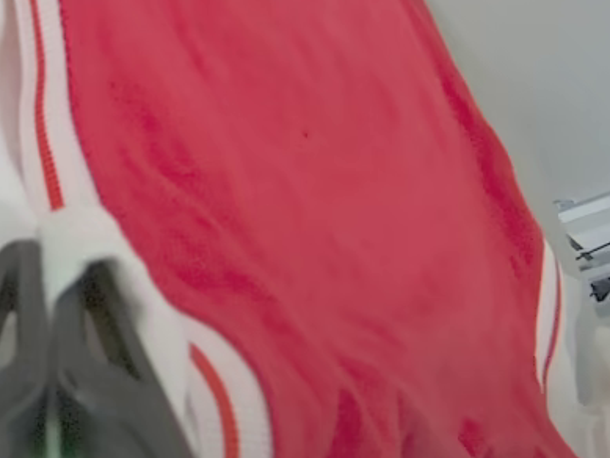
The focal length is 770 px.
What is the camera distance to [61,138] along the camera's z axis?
0.443ft

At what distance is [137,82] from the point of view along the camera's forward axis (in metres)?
0.163

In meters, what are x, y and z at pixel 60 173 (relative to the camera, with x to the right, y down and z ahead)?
(-0.042, -0.009, 0.133)

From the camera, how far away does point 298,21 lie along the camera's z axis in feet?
0.834

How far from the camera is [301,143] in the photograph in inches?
9.17

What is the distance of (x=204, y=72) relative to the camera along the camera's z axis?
0.198 meters

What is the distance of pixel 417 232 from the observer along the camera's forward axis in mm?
284

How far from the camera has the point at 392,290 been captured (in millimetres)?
249

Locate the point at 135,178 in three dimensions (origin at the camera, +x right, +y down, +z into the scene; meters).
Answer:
(-0.033, -0.010, 0.154)

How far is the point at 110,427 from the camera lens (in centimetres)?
7.2

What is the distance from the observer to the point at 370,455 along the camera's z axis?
0.179 meters
